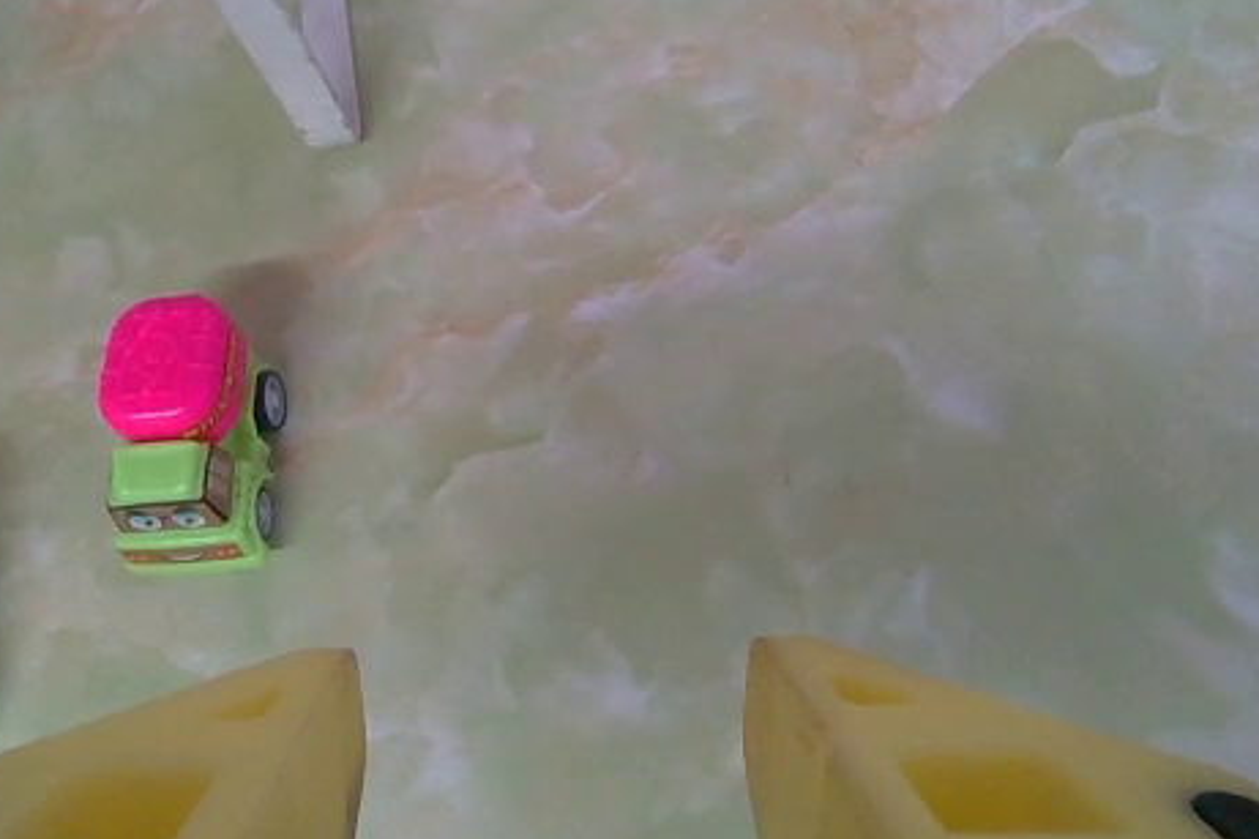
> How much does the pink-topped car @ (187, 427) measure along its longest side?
5.4 cm
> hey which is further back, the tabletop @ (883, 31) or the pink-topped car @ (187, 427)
the tabletop
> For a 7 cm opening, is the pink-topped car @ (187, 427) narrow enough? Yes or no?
yes
